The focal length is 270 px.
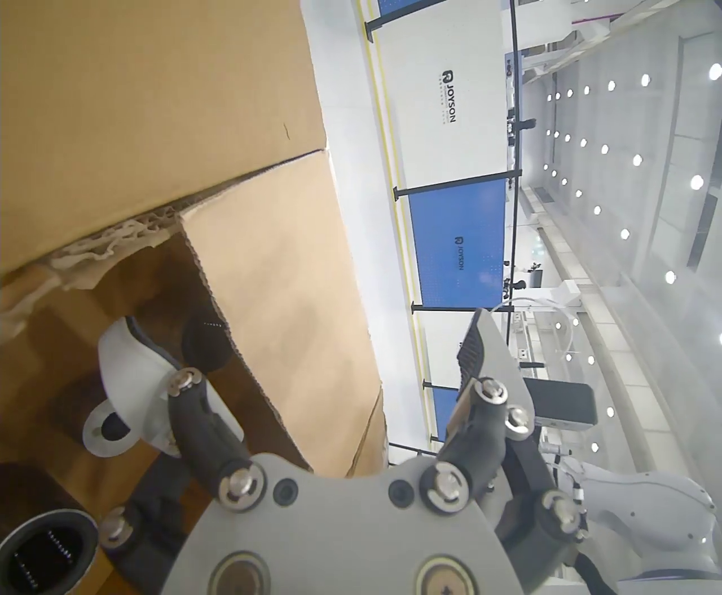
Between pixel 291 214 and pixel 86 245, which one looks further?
pixel 291 214

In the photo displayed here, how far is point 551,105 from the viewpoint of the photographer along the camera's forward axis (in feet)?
16.500

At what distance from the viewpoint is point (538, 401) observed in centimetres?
20.6

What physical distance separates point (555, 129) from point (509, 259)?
4.729 metres

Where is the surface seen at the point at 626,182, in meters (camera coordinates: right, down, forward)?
(4.864, -2.072, 4.289)

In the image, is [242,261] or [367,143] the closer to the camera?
[242,261]

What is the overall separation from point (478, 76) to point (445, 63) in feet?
0.901

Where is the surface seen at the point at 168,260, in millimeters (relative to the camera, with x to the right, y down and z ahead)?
(-149, -36, 224)

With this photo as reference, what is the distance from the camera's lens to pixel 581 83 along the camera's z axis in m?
4.716

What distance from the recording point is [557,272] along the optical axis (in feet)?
18.559

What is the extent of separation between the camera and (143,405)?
0.080 meters

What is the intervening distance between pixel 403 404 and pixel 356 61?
3.375 metres

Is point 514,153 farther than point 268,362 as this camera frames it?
Yes

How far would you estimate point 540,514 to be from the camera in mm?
61

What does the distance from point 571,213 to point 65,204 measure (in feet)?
25.677

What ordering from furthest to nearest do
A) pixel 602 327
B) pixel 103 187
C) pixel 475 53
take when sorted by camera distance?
pixel 602 327, pixel 475 53, pixel 103 187

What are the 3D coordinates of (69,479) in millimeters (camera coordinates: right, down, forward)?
(-186, 120, 163)

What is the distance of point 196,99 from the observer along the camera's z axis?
0.079 m

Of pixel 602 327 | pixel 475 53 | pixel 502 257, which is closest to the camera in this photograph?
pixel 475 53

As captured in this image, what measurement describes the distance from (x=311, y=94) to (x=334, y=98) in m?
2.016

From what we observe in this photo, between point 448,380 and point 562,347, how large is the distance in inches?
130.15

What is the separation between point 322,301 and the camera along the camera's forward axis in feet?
0.557

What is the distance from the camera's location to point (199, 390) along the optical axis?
8.1cm
